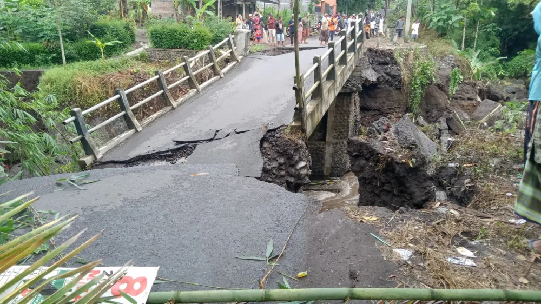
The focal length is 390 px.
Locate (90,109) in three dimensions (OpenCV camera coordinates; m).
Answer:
(-3.27, -0.77, 7.08)

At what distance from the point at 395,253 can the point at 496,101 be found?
15.5m

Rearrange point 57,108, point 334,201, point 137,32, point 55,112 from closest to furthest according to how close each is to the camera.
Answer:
point 55,112, point 334,201, point 57,108, point 137,32

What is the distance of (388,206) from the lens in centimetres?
927

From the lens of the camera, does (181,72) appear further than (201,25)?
No

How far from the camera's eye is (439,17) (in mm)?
19828

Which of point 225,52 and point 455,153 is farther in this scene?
point 225,52

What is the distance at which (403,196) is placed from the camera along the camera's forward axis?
8938 mm

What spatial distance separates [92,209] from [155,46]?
13048mm

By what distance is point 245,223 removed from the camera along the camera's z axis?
3.93 m

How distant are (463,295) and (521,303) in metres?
0.55

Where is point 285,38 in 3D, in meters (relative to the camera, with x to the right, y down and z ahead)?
(0.93, -6.85, 23.44)

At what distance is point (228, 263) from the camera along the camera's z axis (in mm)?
3303

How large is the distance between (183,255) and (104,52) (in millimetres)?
16312

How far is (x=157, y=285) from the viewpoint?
9.91ft

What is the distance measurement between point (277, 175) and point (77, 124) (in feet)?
11.9

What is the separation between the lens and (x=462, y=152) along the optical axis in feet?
28.6

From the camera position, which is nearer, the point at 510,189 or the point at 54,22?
the point at 510,189

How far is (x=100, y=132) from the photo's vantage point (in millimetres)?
12148

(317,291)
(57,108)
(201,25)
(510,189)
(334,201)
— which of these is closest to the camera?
(317,291)

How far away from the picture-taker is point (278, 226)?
3850mm

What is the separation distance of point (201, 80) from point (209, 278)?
9735mm

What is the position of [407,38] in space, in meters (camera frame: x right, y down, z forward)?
(6.29, -5.20, 17.88)
